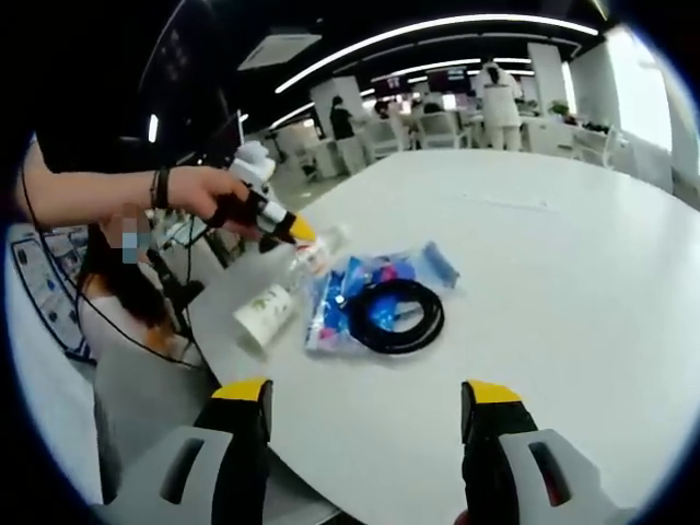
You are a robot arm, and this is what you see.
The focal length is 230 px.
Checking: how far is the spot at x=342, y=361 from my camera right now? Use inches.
10.1 in
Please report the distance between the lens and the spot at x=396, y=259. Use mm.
360 mm
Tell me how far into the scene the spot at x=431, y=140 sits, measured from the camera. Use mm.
2402 mm
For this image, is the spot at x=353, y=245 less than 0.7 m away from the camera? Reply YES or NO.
YES
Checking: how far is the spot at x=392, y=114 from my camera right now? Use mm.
2393 mm
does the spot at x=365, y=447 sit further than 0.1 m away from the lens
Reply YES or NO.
YES
